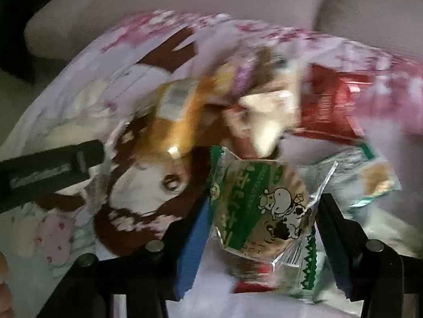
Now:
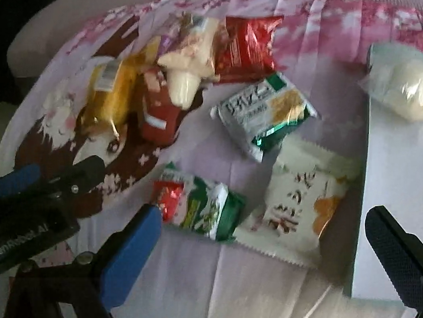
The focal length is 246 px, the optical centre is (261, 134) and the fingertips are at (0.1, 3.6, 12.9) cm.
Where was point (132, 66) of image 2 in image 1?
[199, 94]
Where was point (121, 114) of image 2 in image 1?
[186, 148]
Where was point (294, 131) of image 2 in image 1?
[376, 200]
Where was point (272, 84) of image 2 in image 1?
[365, 154]
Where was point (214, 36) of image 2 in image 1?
[299, 83]
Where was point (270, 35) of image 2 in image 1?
[355, 95]
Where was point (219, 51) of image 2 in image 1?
[304, 101]
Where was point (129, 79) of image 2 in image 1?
[196, 109]
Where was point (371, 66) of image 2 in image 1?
out of view
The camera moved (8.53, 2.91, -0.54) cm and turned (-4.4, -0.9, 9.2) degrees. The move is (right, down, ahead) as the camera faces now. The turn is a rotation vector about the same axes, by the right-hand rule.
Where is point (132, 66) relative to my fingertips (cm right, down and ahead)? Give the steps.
In image 1: (199, 94)
Lens distortion: too large to triangulate
Estimated depth ~ 25.1 cm
Right of the camera ~ -15.2 cm
Down from the camera ~ -7.9 cm
From the fingertips = (right, down, depth) - fingertips = (-15.2, -7.9, 25.1) - (0.1, 3.6, 12.9) = (-15.3, -11.5, 12.2) cm
Is that point where the fingertips would close? no
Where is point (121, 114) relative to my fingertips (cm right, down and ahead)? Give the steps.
In image 1: (186, 148)
Lens distortion: too large to triangulate
Estimated depth ~ 23.3 cm
Right of the camera ~ -15.1 cm
Down from the camera ~ -2.2 cm
From the fingertips = (right, down, depth) - fingertips = (-15.1, -2.2, 23.3) - (0.1, 3.6, 12.9) = (-15.2, -5.8, 10.4) cm
Is that point where the fingertips would close? no
